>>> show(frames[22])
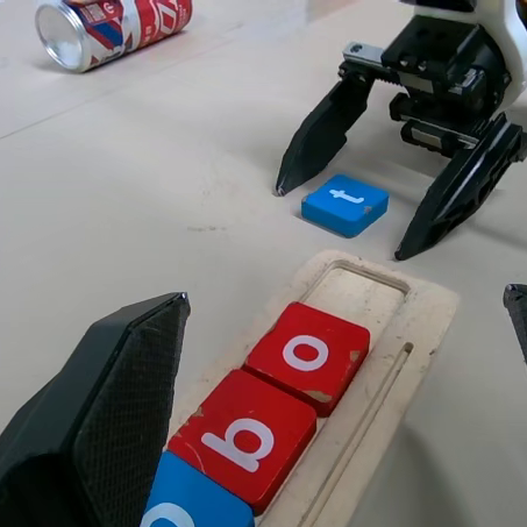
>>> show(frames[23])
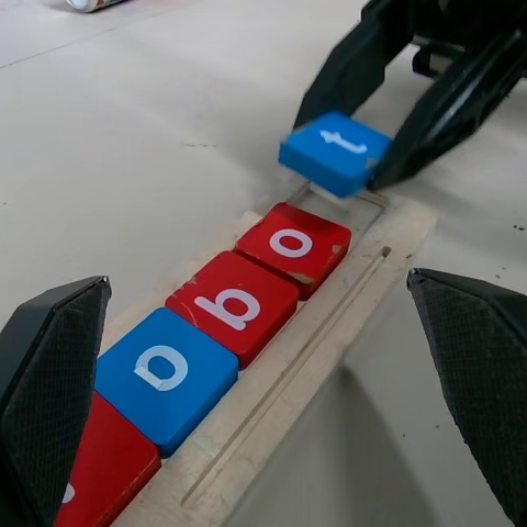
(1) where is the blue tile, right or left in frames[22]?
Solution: right
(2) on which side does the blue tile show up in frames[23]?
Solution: left
